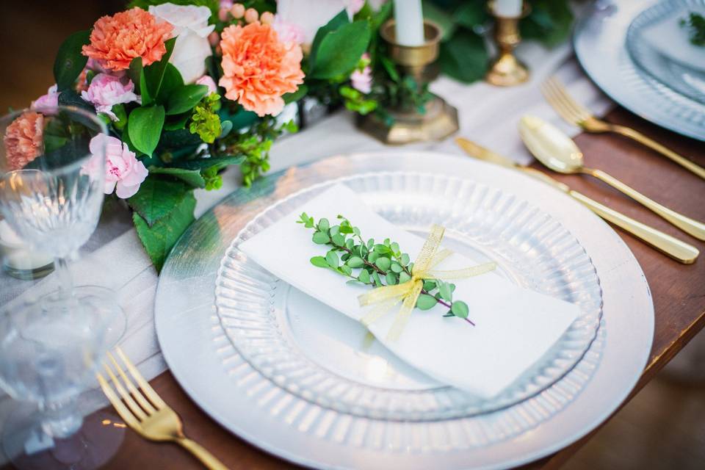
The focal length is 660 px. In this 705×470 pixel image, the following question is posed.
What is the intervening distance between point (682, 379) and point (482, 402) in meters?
1.06

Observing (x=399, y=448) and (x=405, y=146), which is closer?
(x=399, y=448)

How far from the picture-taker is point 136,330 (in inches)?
25.9

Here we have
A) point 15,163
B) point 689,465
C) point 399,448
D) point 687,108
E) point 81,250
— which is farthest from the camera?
point 689,465

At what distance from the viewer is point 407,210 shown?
0.79 meters

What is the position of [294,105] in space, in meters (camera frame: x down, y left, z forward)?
(-0.18, 0.08, 0.93)

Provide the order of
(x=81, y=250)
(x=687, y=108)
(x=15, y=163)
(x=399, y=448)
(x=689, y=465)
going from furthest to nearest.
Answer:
(x=689, y=465), (x=687, y=108), (x=81, y=250), (x=15, y=163), (x=399, y=448)

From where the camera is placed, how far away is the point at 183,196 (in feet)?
2.46

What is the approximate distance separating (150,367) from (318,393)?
173 mm

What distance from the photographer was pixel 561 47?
3.71 ft

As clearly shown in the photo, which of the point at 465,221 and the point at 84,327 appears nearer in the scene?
the point at 84,327

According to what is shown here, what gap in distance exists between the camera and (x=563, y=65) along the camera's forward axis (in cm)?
109

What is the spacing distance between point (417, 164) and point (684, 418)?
0.91 meters

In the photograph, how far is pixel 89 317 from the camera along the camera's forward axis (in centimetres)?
65

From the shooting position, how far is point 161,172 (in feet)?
2.45

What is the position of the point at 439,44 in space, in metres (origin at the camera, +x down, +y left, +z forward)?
(-0.31, -0.14, 1.08)

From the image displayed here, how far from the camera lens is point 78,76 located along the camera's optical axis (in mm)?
748

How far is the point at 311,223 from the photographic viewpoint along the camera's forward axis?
2.26 feet

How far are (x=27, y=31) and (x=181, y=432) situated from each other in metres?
2.01

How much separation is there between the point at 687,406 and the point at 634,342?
3.00ft

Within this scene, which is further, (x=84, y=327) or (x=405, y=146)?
(x=405, y=146)

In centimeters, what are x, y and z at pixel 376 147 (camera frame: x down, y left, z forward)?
(-12, -3, 94)

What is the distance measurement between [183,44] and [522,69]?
58 cm
